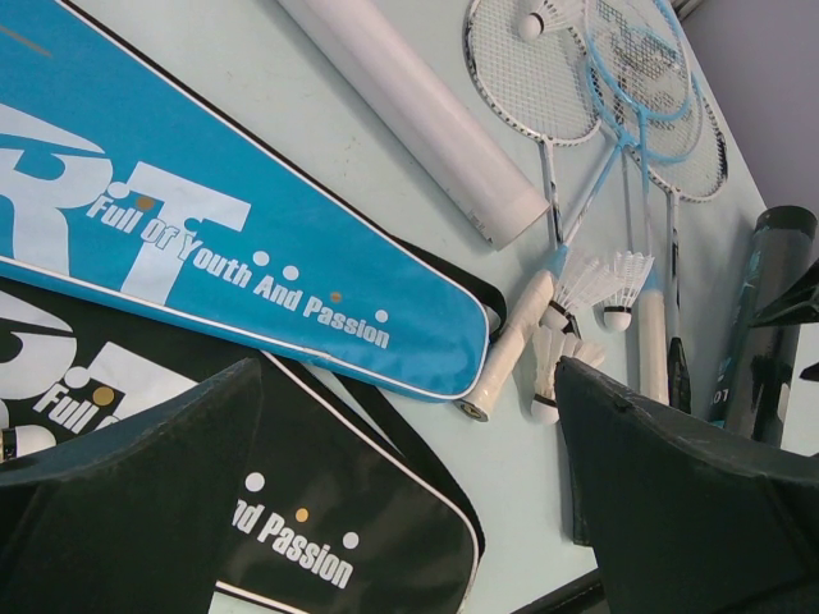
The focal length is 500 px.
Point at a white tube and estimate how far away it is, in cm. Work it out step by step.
Position in the image: (353, 35)
Opposite edges: (389, 126), (440, 81)
Size in pixels = sqrt((440 - 389)**2 + (126 - 81)**2) = 68 px
Physical size ~ 6.2 cm
Distance = focal length * physical size / size in pixels = 500 * 6.2 / 68 = 45.6 cm
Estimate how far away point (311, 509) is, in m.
0.339
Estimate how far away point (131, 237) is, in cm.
33.5
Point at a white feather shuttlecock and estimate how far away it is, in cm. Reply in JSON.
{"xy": [544, 22], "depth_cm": 60.2}
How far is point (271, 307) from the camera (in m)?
0.361
